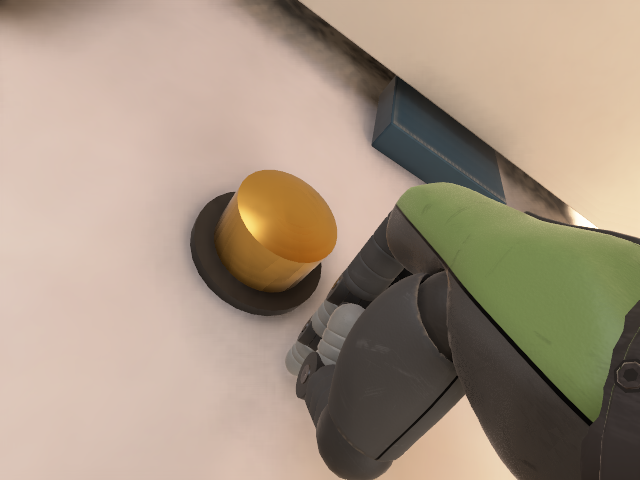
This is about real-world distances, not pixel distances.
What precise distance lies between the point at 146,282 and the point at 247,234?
0.05 m

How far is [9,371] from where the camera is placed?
13.8 centimetres

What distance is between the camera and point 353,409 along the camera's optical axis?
3.77 inches

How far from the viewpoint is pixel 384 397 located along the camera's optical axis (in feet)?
0.29

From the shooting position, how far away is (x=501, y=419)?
6.5 centimetres

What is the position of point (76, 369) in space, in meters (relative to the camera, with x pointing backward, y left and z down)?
(-0.149, 0.091, 0.048)

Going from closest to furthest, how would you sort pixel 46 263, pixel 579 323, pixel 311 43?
1. pixel 579 323
2. pixel 46 263
3. pixel 311 43

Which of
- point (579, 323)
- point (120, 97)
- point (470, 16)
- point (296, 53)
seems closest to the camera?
point (579, 323)

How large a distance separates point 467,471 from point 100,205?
0.782ft

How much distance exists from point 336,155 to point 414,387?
254 mm

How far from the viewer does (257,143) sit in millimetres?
276

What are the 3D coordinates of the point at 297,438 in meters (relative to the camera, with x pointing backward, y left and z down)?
(-0.180, 0.010, 0.090)

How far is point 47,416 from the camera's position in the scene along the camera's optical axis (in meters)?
0.14

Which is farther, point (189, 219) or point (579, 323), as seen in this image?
point (189, 219)

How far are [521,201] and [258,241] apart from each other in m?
0.41

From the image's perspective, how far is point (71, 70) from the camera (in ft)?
0.73

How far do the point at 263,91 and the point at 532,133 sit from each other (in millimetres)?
263

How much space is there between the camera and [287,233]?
18.3 centimetres

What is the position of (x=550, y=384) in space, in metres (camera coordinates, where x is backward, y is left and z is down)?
(-0.055, -0.032, 0.020)

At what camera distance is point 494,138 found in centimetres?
39.9

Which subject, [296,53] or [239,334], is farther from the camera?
[296,53]

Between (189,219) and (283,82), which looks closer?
(189,219)

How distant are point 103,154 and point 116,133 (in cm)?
1.8
